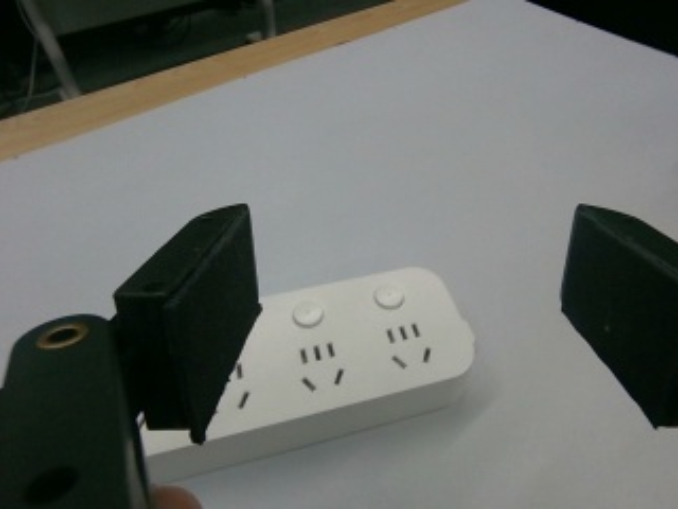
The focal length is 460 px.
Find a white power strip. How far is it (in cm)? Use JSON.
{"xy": [354, 361], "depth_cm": 21.1}
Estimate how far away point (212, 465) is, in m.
0.203
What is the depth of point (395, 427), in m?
0.225
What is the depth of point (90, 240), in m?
0.297
